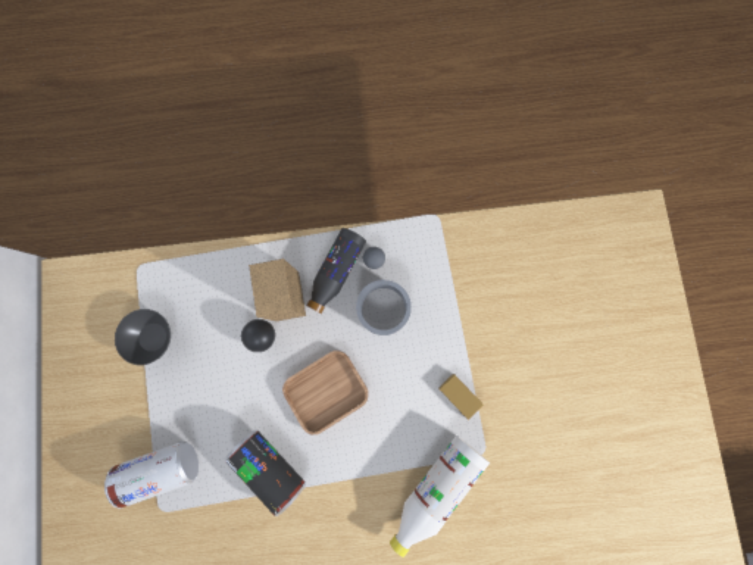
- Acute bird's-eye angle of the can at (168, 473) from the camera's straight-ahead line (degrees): 76
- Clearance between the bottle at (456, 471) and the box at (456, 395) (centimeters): 3.0
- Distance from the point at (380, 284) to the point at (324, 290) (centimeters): 9.4
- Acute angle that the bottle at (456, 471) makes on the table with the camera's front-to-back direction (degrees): 44
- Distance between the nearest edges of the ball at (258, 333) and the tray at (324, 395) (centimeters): 6.0
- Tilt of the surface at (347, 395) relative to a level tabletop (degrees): 0
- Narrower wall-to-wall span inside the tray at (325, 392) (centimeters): 9.6
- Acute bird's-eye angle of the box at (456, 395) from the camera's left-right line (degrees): 47
